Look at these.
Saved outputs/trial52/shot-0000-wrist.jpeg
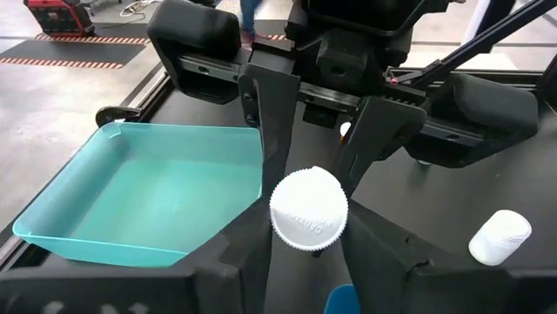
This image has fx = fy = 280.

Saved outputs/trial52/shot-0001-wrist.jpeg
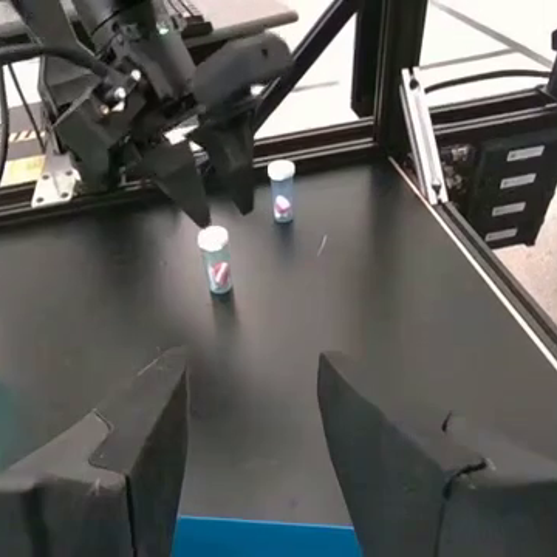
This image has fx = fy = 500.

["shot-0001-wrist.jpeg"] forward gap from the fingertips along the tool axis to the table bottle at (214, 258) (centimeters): 34
